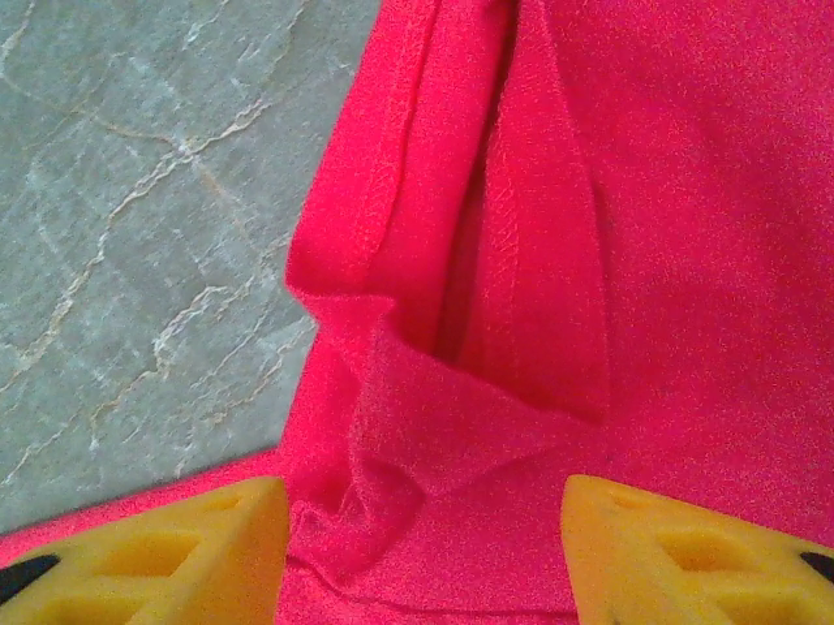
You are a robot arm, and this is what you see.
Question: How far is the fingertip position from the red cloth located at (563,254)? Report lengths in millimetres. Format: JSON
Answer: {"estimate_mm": 61}

